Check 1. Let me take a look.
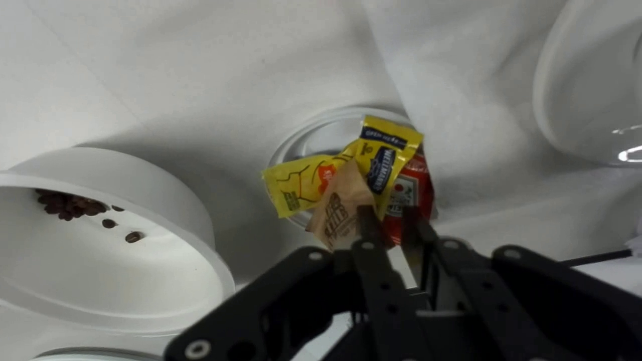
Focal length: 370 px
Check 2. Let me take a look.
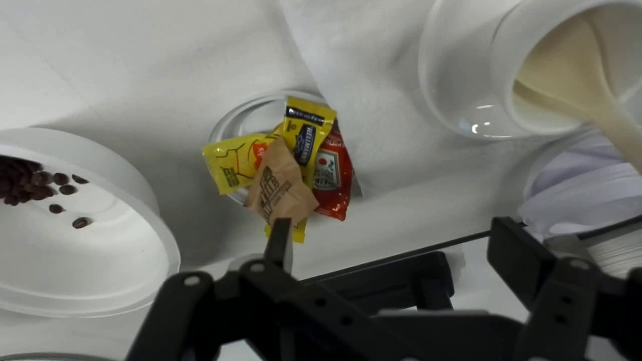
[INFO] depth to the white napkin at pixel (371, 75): 21 centimetres
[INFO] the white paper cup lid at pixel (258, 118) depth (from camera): 22 centimetres
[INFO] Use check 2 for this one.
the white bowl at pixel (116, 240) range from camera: 28 centimetres
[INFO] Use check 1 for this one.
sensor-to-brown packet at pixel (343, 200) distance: 19 centimetres
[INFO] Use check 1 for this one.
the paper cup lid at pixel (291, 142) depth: 19 centimetres
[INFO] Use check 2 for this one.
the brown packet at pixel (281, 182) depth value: 22 centimetres
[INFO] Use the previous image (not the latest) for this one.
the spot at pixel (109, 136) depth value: 20 centimetres
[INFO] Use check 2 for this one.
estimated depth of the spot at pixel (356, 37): 19 centimetres
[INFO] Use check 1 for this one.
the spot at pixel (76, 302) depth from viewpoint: 24 centimetres
